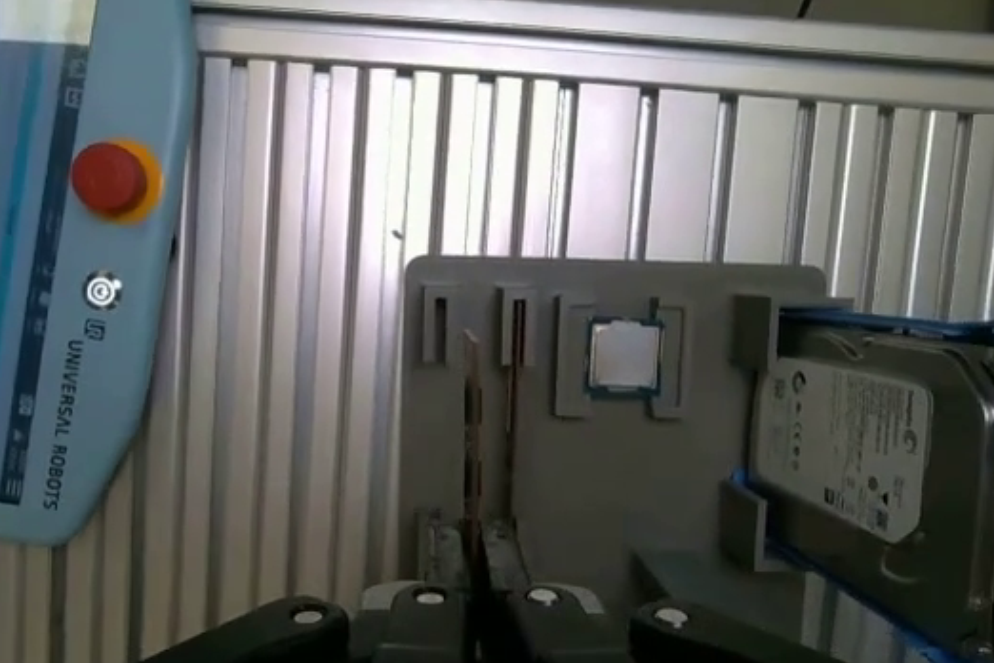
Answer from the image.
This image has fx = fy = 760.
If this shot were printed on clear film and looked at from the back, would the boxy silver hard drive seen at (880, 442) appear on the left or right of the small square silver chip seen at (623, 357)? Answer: Left.
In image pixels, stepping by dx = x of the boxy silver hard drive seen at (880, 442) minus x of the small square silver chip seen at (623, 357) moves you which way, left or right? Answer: Right.
